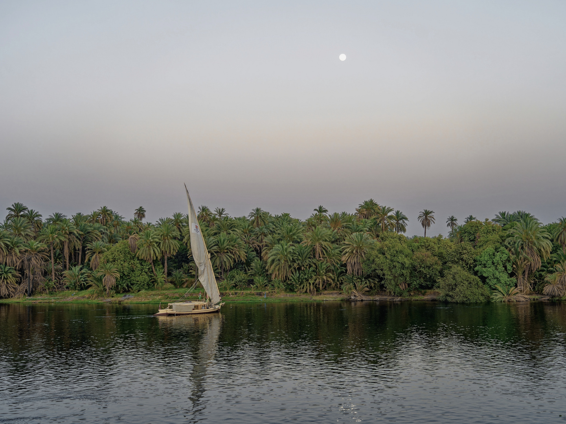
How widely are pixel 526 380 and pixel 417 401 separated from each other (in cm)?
1151

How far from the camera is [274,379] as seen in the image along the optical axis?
140ft

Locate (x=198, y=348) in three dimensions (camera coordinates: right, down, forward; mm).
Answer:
(-10082, 16430, 56538)

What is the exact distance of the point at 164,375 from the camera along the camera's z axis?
146ft

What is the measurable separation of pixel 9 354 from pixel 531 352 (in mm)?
58069

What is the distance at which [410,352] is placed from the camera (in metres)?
52.1

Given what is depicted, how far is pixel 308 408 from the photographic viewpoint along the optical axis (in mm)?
34520

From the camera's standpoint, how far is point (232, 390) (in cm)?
3955

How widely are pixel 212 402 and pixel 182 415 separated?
10.9 ft

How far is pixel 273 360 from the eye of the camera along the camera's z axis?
49595mm

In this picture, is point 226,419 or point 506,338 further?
point 506,338

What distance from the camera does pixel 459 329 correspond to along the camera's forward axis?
6540 centimetres

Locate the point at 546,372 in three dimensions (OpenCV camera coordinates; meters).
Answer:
(23.92, 14.63, 42.08)

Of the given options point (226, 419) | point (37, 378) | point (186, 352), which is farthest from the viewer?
point (186, 352)

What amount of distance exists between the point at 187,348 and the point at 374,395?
27.4 meters

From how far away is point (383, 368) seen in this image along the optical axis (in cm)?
4543

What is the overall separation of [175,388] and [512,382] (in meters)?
28.6

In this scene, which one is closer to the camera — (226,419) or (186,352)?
(226,419)

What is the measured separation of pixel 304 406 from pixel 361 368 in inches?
474

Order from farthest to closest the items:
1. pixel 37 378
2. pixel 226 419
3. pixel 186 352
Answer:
pixel 186 352 → pixel 37 378 → pixel 226 419

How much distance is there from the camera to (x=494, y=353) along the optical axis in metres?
50.5

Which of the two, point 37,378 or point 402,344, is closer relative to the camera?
point 37,378

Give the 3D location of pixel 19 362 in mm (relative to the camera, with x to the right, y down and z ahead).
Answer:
(-27653, 15849, 50028)
